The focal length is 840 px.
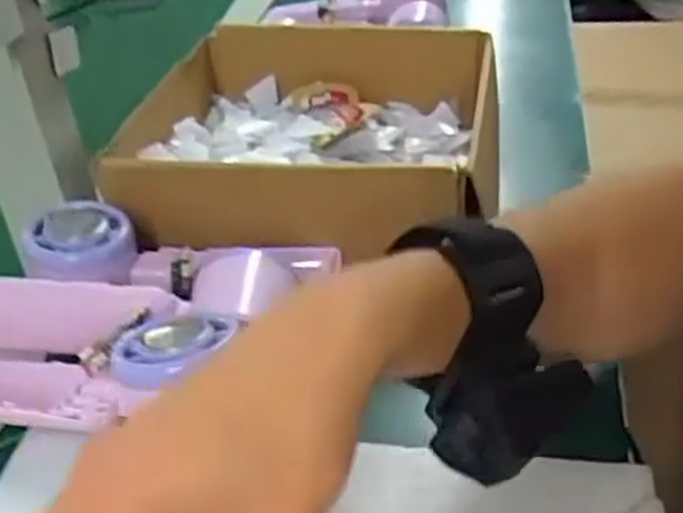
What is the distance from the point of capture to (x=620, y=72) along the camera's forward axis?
872 mm

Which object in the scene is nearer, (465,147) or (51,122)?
(51,122)

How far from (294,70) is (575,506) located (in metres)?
0.410

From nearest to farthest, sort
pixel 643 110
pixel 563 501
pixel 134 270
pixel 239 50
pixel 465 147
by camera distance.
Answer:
pixel 563 501 → pixel 134 270 → pixel 465 147 → pixel 239 50 → pixel 643 110

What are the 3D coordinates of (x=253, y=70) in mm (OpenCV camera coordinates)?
(-65, -136, 642)

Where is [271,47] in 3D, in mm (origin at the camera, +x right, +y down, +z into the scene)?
(-49, -147, 622)

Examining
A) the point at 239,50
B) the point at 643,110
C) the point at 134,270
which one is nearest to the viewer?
the point at 134,270

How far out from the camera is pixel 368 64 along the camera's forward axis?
638 mm

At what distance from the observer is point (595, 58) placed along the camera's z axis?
0.900m

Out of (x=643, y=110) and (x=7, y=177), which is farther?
(x=643, y=110)

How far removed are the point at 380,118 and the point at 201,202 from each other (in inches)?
7.10

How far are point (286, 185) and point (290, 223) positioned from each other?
2.4 cm

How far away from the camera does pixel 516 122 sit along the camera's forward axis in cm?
61.6

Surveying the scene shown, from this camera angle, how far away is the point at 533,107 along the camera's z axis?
636 millimetres

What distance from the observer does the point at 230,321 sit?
362 mm

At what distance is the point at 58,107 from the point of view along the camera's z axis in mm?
464

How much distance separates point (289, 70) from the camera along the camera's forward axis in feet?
2.116

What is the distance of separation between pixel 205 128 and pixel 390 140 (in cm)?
12.9

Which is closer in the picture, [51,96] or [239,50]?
[51,96]

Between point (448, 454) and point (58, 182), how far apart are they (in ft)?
0.927

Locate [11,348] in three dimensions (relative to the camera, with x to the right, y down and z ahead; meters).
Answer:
(-0.166, 0.047, 0.421)

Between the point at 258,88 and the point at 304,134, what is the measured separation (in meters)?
0.091

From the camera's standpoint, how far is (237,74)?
64.4cm
